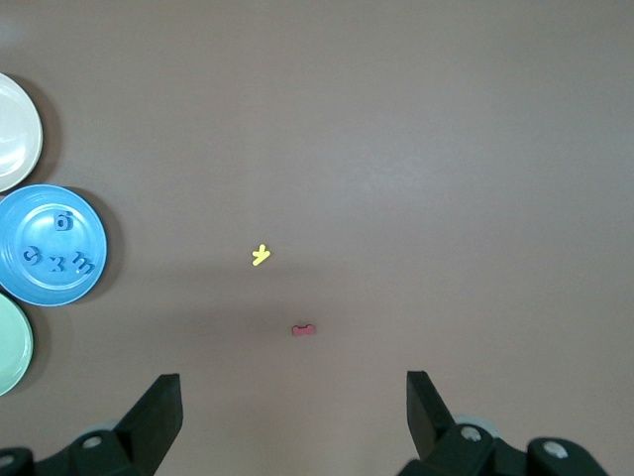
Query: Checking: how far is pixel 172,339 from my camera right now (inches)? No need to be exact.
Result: The camera is 26 inches from pixel 172,339.
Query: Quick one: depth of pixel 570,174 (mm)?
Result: About 618 millimetres from the camera.
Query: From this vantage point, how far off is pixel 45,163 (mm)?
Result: Around 628 millimetres.
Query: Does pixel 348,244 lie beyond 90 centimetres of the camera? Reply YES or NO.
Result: NO
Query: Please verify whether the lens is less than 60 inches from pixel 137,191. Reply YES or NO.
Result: YES
